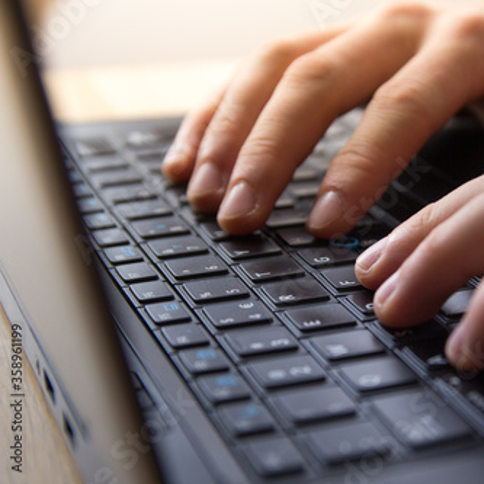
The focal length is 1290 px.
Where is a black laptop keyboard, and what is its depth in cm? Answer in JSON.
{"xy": [327, 329], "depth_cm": 25.0}
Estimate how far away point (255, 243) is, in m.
0.293
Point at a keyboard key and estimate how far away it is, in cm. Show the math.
Location: (420, 419)
Edges: (374, 404), (470, 433)
Size in pixels = sqrt((470 - 374)^2 + (433 - 404)^2) = 100 px
Real size ≈ 1.7 cm
Depth = focal length * real size / size in pixels = 1290 * 1.7 / 100 = 21.9 cm
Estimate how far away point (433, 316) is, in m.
0.253
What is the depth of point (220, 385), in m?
0.231
